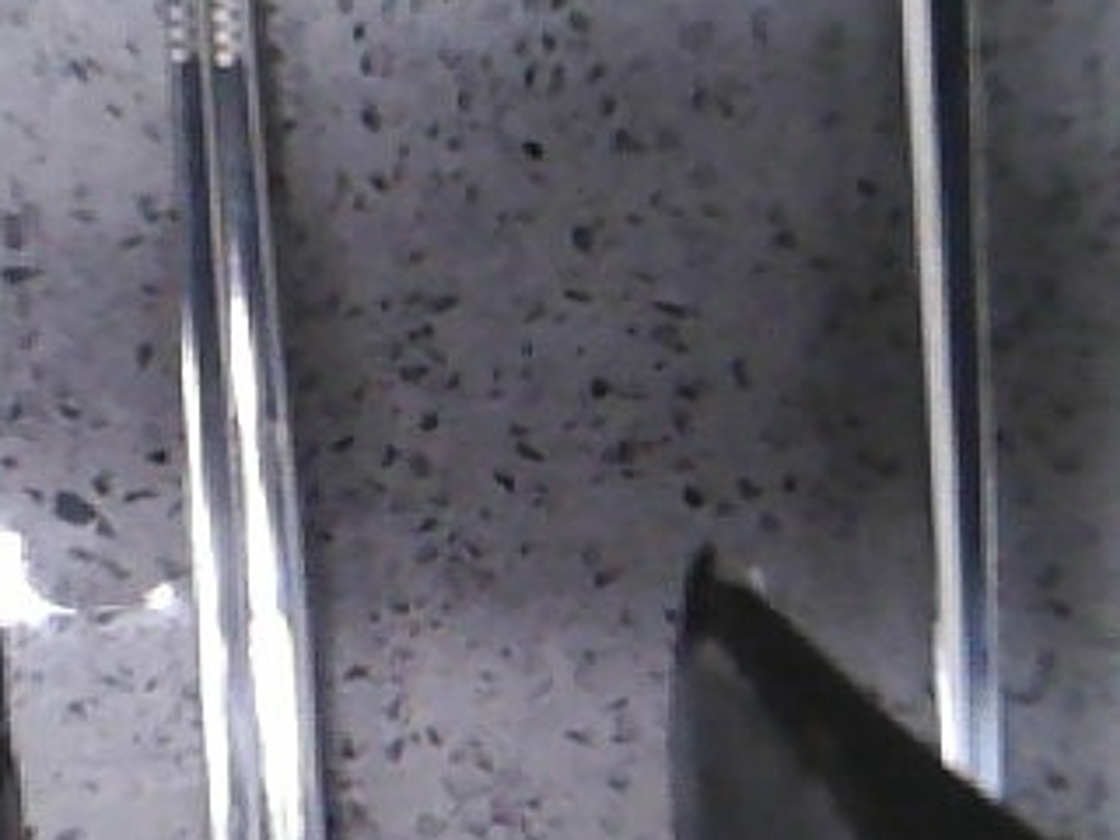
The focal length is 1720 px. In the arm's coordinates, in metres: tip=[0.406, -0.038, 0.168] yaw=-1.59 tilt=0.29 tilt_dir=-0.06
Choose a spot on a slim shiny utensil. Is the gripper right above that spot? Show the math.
Slim shiny utensil: pixel (250, 596)
Where the gripper would land: (346, 538)
Error right in the picture: about -0.010 m
Error up in the picture: about -0.005 m
Picture right, in the arm's axes = (cos(yaw), sin(yaw)) = (cos(-1.59), sin(-1.59)) = (-0.019, -1.000)
Picture up, in the arm's axes = (-sin(yaw), cos(yaw)) = (1.000, -0.019)
Move = error right * picture right + error up * picture up = -0.010 * (-0.019, -1.000) + (-0.005) * (1.000, -0.019) = (-0.005, 0.010) m
New position = tip + move = (0.406, -0.038) + (-0.005, 0.010) = (0.401, -0.028) m
Distance to move = sqrt((-0.005)^2 + 0.010^2) = 0.011 m
Lined up (within 0.02 m)? 0.011 < 0.02, so yes
